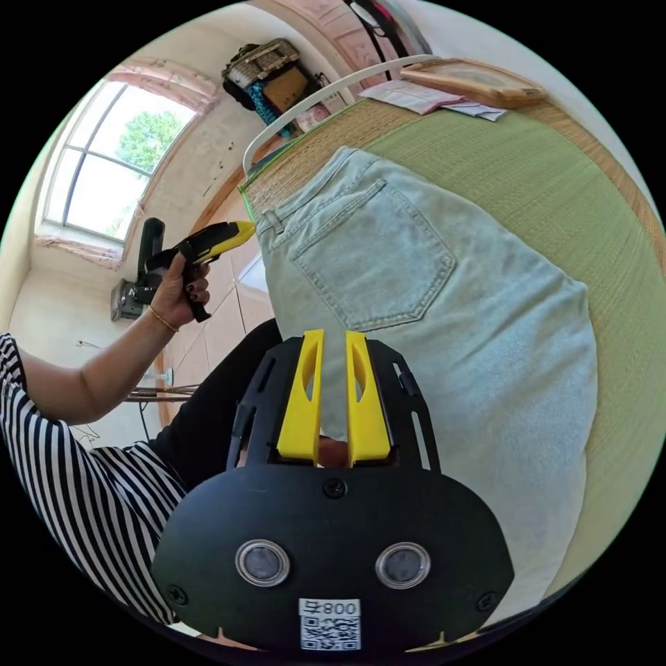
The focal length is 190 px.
**For this photo, is pixel (193, 216) or pixel (267, 255) closer to the camera?**
pixel (267, 255)

**For this photo, is pixel (184, 313) or pixel (479, 472) closer to the camera?**
pixel (479, 472)

**For this photo, is pixel (495, 302) or pixel (380, 175) closer to the camera?**
pixel (495, 302)

**the depth at pixel (311, 286)?**
0.290 meters

